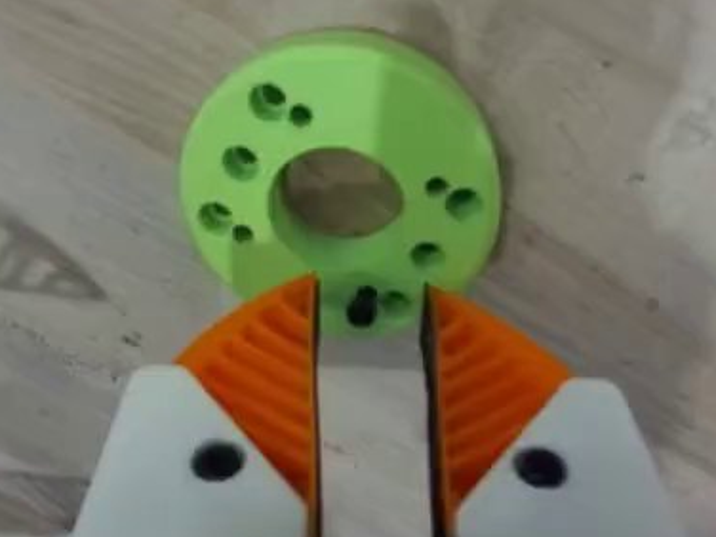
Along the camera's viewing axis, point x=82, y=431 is 27.5 centimetres out.
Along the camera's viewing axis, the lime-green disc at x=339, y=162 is 20.3 centimetres out.
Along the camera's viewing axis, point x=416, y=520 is 28.2 centimetres out.
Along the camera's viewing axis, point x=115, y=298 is 23.8 centimetres out.
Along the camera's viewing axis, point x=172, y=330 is 24.4 centimetres out.
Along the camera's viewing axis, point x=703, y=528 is 26.8 centimetres out.
